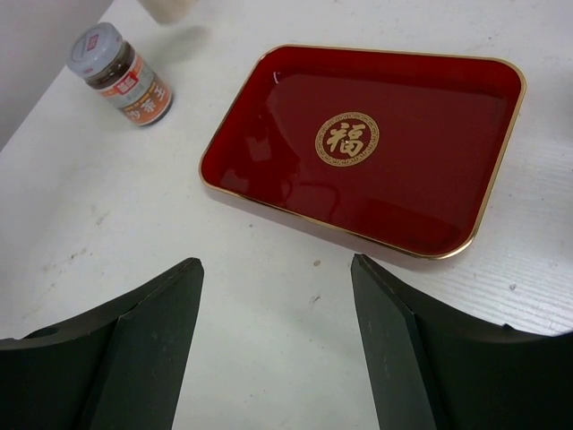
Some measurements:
| distance from the red tray at (377, 145) to the red-lidded jar at (102, 58) | 27.1 centimetres |
| the red-lidded jar at (102, 58) width (real) | 5.6 centimetres |
